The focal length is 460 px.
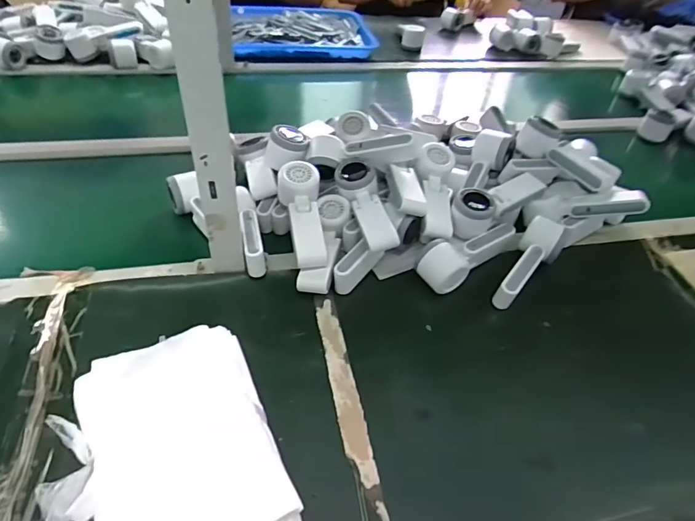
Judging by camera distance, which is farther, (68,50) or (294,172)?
(68,50)

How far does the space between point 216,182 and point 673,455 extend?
652 millimetres

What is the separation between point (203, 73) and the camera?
428 mm

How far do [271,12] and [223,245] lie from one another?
981 millimetres

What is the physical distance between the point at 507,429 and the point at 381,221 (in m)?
0.306

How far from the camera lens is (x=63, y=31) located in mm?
1020

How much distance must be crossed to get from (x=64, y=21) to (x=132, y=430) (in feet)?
3.668

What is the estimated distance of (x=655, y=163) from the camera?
1.074m

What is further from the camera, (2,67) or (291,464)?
(2,67)

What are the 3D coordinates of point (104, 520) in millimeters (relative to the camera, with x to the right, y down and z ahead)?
(-191, 205, 365)

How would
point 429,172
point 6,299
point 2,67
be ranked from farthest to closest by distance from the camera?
point 2,67 → point 429,172 → point 6,299

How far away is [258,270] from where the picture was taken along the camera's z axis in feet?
1.998

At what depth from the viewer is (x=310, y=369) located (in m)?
0.519

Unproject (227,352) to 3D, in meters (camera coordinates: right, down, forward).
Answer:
(-0.127, 0.097, 0.491)

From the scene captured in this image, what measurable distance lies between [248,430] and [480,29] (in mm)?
1557

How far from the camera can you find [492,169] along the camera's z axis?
28.86 inches

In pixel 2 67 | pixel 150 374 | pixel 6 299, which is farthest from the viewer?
pixel 2 67

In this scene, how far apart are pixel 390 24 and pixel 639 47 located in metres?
0.731

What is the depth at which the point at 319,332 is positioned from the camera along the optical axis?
1.843ft

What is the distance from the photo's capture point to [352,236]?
64.0 cm

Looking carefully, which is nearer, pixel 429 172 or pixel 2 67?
pixel 429 172

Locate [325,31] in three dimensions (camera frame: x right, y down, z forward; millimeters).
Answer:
(-60, -613, 1238)

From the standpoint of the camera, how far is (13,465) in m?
0.430
